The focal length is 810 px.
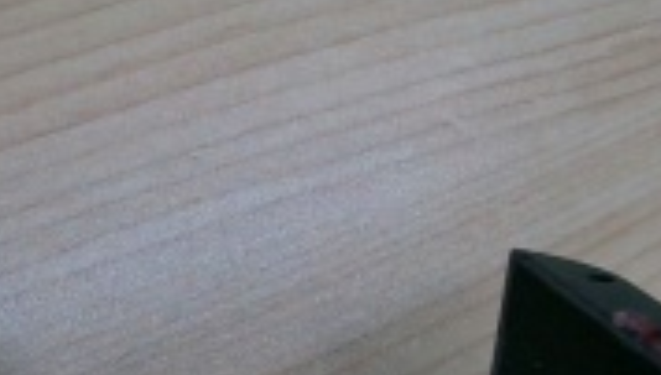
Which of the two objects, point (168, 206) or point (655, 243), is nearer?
point (168, 206)

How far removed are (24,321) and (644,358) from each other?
0.243ft

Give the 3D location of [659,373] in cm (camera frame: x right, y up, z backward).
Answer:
(2.8, -1.6, -7.7)

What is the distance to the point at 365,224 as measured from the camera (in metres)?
0.13

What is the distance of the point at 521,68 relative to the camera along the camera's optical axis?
15.5 cm

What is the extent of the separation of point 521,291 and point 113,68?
73 mm

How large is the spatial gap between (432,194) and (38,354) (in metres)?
0.07

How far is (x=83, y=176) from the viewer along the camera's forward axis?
0.389 feet

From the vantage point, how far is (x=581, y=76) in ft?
0.52

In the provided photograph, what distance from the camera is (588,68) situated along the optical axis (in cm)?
15.9

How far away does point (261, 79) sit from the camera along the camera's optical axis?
5.41 inches

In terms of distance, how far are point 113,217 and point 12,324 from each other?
0.02 metres

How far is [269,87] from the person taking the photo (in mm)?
137

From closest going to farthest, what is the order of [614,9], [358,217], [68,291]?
1. [68,291]
2. [358,217]
3. [614,9]

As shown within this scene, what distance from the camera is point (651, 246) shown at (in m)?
0.14

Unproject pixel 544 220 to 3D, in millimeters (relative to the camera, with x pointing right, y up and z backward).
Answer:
(33, -6, -138)

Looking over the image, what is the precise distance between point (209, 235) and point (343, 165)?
0.03m

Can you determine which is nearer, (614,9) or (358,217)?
(358,217)

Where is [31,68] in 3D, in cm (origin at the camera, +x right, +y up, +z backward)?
(-4.8, 2.0, -12.6)

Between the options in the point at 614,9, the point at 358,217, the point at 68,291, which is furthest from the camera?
the point at 614,9

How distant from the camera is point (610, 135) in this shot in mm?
151

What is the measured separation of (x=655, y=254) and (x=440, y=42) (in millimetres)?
50
